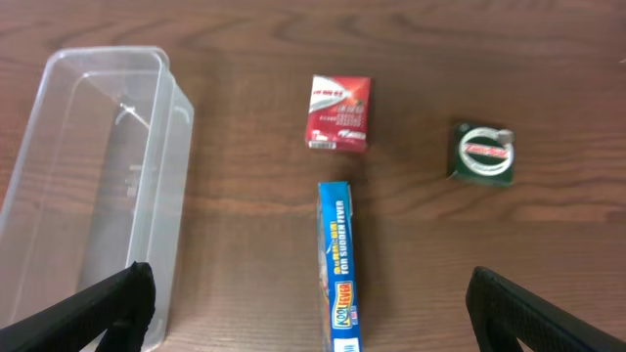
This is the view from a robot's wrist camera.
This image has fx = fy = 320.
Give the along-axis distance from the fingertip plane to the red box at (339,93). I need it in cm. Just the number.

30.8

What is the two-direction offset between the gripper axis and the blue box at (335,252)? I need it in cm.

2.0 right, 9.1 down

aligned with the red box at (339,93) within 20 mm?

no

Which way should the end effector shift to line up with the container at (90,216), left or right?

left

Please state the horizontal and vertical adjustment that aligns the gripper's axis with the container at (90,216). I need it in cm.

27.1 left, 13.5 down

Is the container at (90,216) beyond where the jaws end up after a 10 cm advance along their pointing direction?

yes

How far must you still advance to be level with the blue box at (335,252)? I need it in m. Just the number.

0.133

